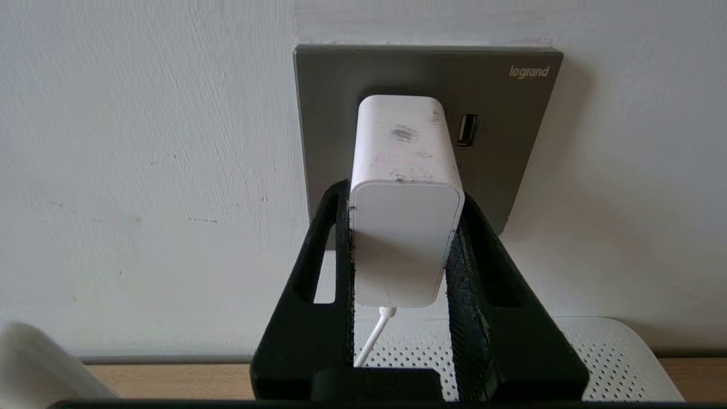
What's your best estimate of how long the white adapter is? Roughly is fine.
3 in.
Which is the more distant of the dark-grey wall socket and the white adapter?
The dark-grey wall socket.
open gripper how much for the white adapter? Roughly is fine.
1 in.
